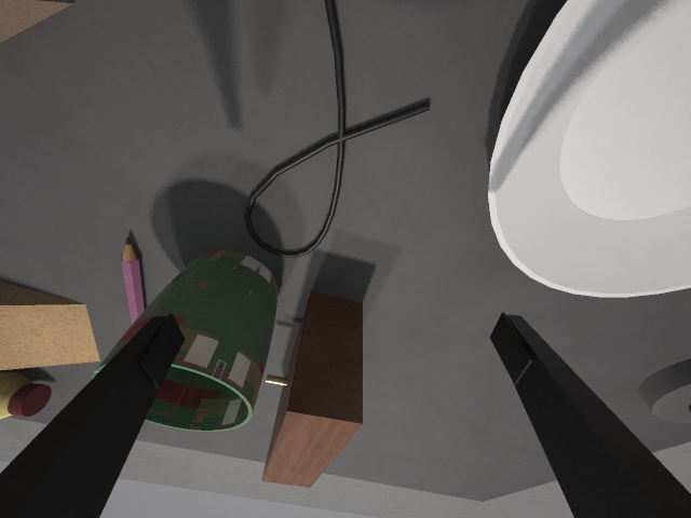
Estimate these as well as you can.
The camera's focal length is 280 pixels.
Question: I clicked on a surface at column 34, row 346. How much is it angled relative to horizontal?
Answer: About 23°

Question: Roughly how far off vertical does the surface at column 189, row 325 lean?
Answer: About 1°

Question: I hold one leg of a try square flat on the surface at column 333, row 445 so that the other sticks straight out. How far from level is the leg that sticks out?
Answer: About 90°

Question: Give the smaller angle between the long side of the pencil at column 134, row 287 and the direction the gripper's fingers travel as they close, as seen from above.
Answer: About 70°

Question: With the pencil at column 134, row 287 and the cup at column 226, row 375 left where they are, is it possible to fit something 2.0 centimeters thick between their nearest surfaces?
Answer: Yes

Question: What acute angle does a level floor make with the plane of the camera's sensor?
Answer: About 39°

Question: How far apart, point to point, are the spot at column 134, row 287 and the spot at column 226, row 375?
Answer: About 12.3 centimeters

